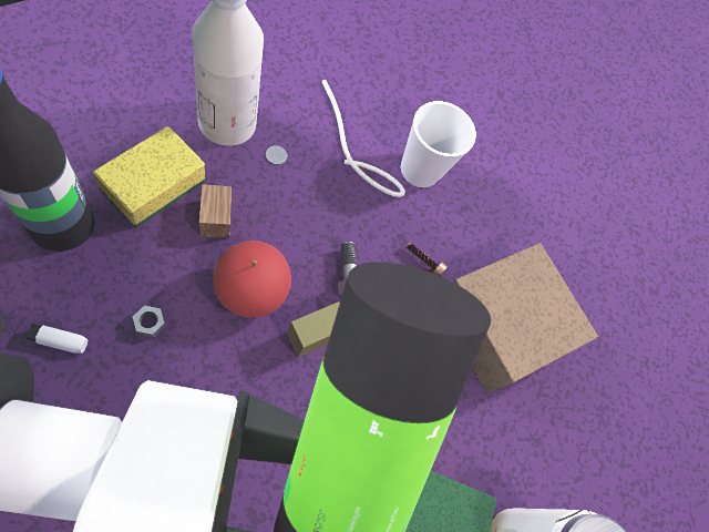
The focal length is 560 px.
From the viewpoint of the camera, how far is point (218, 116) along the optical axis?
1.915ft

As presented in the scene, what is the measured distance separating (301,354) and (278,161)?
22.5 cm

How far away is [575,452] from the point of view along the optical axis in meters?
0.580

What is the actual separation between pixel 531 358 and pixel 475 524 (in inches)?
6.30

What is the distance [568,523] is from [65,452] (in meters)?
0.358

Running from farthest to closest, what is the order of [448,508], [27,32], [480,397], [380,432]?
[27,32]
[480,397]
[448,508]
[380,432]

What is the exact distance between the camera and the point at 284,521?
25.6cm

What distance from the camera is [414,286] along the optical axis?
0.764ft

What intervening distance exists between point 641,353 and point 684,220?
0.689ft

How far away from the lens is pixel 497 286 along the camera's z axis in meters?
0.564

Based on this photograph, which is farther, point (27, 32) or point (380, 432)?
point (27, 32)

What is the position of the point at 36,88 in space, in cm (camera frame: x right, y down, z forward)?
(-34.5, -19.3, 60.7)

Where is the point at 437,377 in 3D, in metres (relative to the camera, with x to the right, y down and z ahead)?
(0.031, 0.041, 0.207)

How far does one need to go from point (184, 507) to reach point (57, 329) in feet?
1.158

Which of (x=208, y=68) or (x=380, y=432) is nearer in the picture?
(x=380, y=432)

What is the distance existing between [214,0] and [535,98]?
463mm

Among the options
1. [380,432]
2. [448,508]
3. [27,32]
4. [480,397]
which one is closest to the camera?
[380,432]

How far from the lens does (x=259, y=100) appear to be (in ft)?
2.175

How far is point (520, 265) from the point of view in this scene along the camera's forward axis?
57.9 cm

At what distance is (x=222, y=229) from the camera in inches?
22.46

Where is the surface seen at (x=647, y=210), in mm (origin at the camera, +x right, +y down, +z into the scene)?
(380, -73, 727)

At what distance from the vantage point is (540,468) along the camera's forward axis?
56.6cm

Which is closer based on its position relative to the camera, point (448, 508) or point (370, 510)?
point (370, 510)
